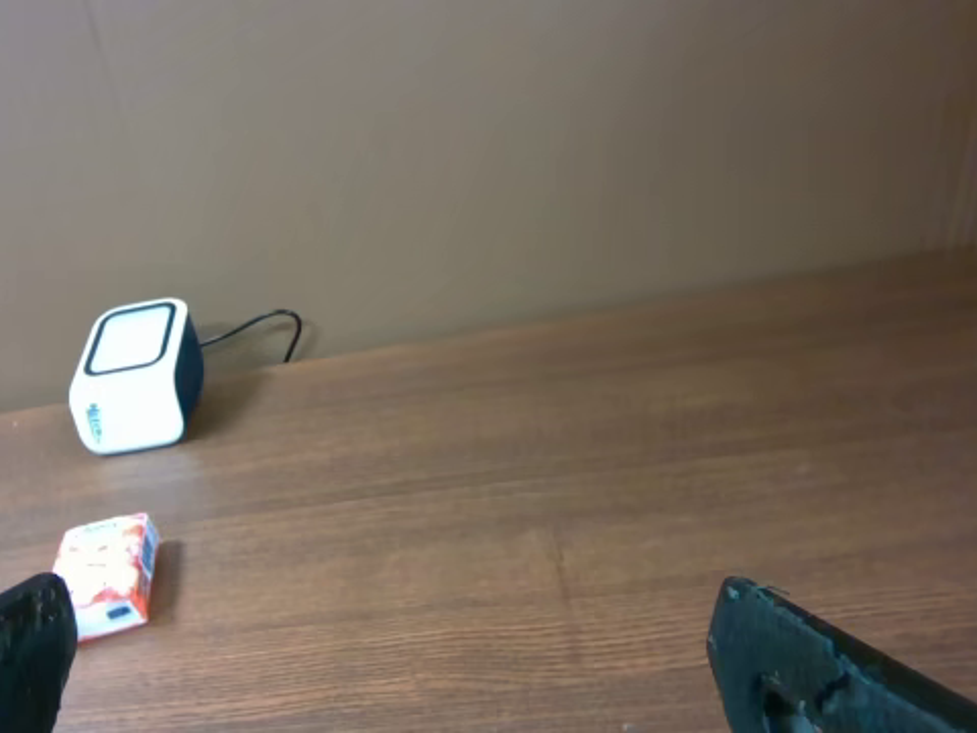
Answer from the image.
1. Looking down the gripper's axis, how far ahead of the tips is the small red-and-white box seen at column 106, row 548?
Approx. 228 millimeters.
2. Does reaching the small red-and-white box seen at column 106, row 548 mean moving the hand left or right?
Left.
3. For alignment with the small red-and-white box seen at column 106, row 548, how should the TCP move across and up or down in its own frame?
167 millimeters left, then 183 millimeters down.
